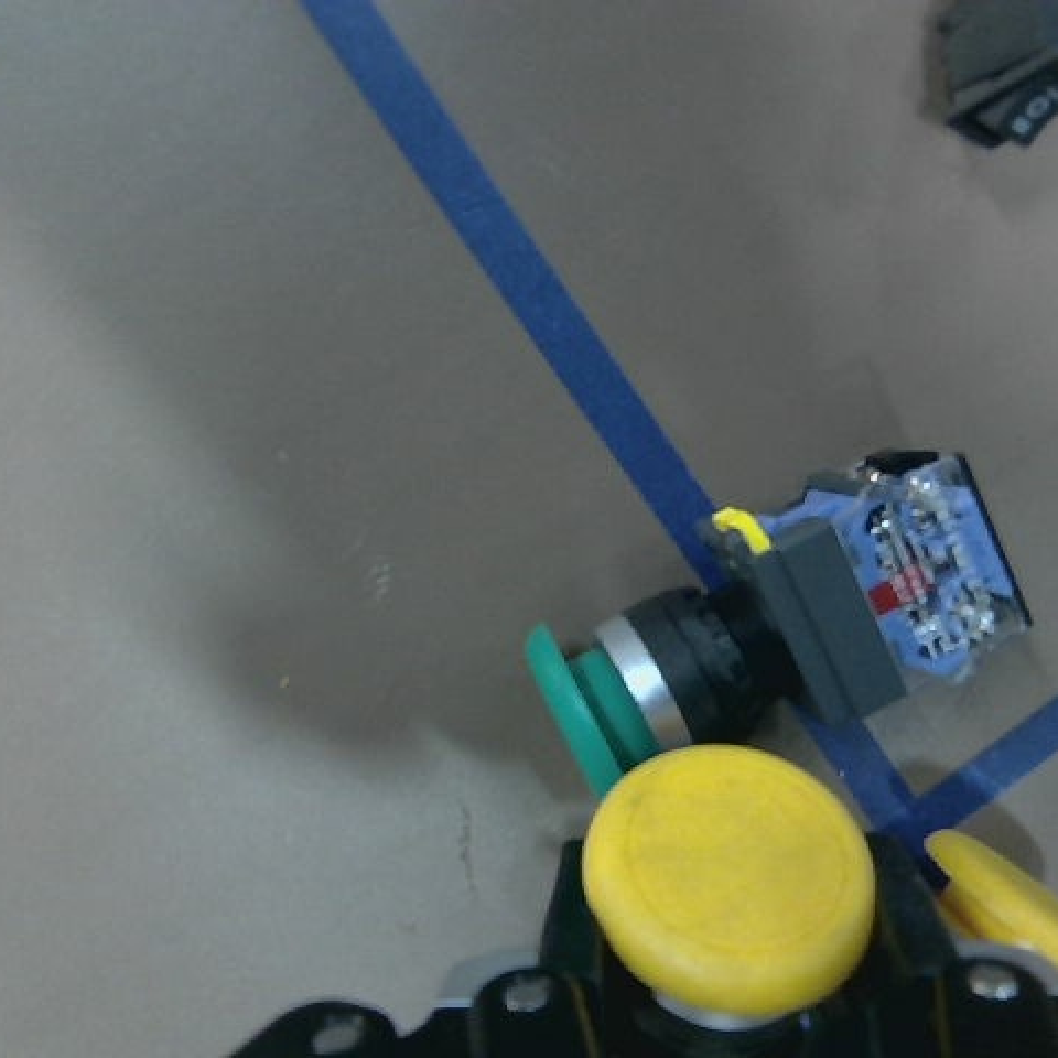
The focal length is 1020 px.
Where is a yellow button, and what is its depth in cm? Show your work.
Pixel: (726, 869)
Edge pixels: (585, 881), (873, 881)
Span in pixels = 873 - 585 = 288 px
True span ≈ 3.8 cm
Depth = focal length × true span / span in pixels = 1020 × 3.8 / 288 = 13.5 cm
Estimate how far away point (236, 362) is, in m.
0.172
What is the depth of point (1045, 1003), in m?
0.108
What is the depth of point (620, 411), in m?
0.183
